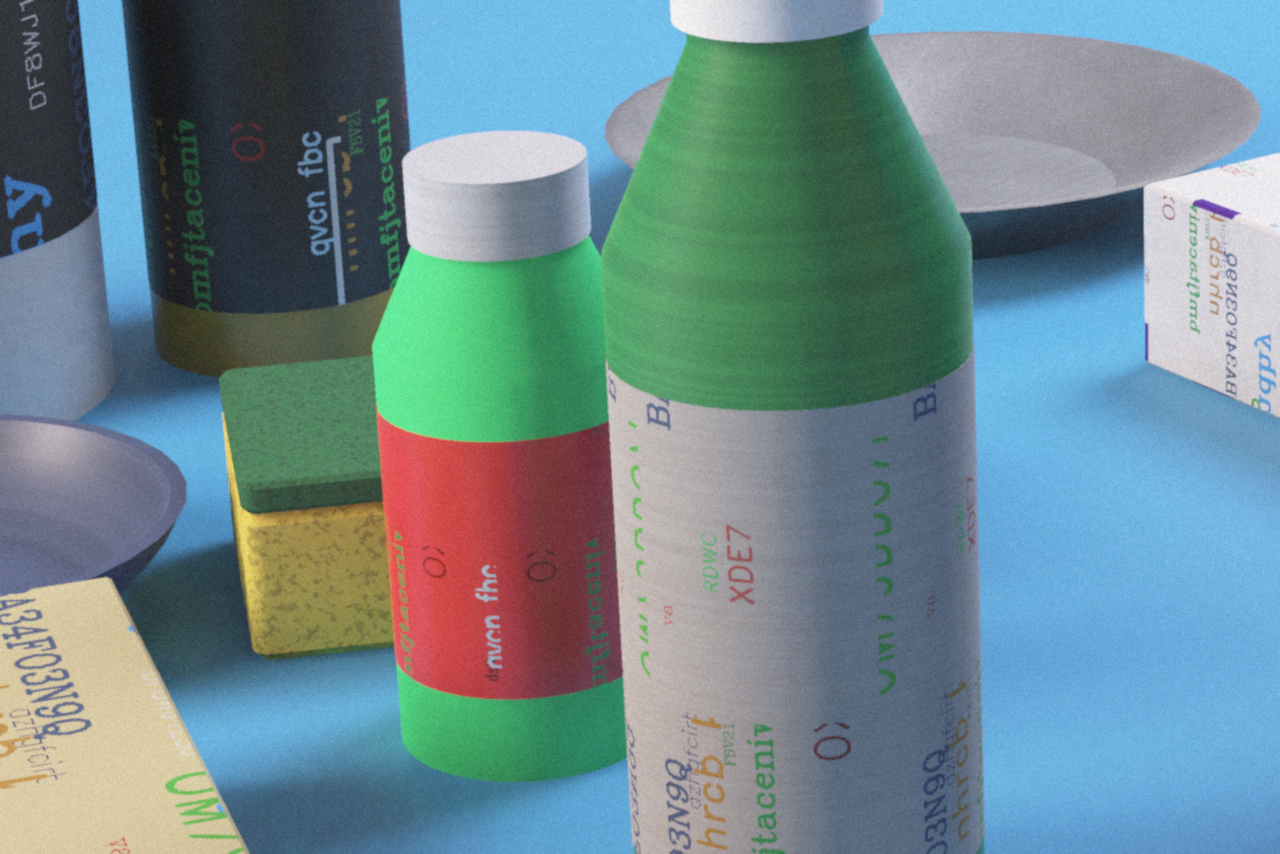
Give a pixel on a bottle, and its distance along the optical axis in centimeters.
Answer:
(501, 465), 65.5 centimeters

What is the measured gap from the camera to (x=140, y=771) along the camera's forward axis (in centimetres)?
59.2

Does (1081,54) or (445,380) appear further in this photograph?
(1081,54)

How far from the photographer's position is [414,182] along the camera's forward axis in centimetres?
65.4

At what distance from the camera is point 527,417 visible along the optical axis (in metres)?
0.653

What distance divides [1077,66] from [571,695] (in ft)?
1.259

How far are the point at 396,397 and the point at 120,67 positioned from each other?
480mm

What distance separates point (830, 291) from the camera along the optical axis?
0.562 m

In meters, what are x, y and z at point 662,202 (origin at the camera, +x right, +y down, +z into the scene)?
(0.003, -0.032, 0.571)

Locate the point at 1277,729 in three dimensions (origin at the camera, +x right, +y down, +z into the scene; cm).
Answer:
(10.7, 5.1, 68.0)

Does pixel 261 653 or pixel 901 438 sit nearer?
pixel 901 438

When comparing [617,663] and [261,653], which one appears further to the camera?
[261,653]

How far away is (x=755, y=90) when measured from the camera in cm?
56.4

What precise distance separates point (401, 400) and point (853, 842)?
0.118 metres

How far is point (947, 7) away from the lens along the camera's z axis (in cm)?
113.7

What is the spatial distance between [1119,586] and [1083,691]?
4.7cm

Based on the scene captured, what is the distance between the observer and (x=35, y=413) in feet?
2.763

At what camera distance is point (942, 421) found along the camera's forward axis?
578 mm
